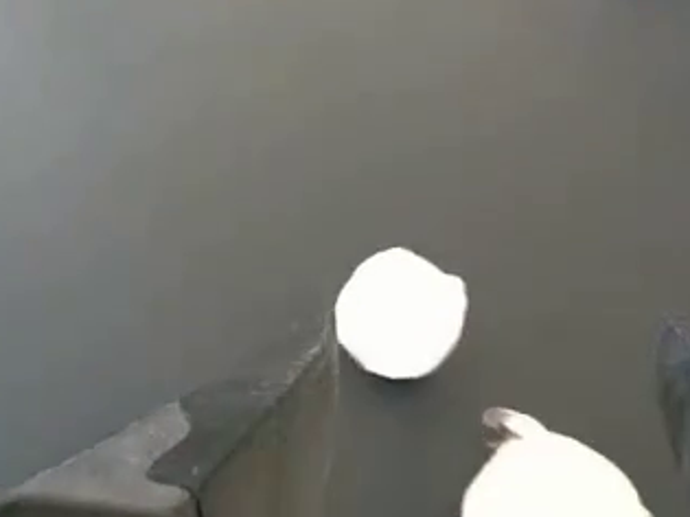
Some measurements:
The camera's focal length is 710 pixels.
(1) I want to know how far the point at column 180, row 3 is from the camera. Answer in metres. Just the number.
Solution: 0.275
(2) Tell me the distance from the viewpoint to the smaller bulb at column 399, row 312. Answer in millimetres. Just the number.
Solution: 205
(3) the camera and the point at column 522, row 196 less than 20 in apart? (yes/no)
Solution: yes
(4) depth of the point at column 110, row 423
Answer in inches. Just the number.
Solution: 7.6
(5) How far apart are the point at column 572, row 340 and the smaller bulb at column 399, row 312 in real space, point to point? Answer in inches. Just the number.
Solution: 2.2
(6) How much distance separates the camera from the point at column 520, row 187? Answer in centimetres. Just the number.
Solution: 24.2
